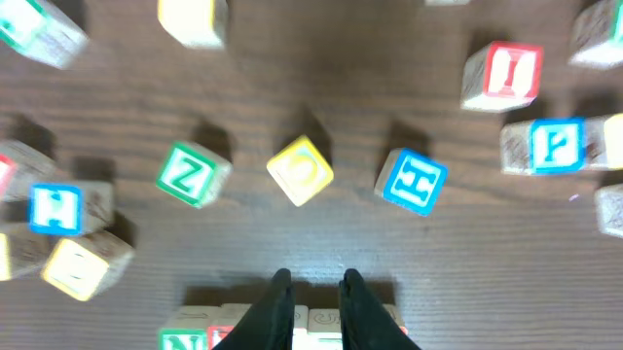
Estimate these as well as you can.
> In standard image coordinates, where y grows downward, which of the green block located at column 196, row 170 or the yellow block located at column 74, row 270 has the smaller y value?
the green block
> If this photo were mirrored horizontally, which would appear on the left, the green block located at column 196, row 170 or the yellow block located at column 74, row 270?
the green block
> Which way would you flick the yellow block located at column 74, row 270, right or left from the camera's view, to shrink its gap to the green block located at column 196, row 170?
right
